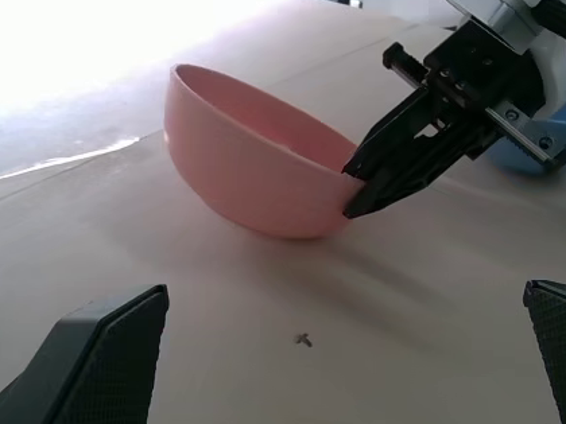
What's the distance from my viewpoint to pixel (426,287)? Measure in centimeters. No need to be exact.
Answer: 27 cm
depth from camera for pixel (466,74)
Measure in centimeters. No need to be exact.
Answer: 24 cm
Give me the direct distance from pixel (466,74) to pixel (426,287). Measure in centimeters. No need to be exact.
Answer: 11 cm
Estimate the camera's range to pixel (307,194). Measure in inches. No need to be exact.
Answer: 10 in
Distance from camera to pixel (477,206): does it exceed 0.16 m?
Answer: yes
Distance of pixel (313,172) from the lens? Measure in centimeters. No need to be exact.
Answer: 25 cm
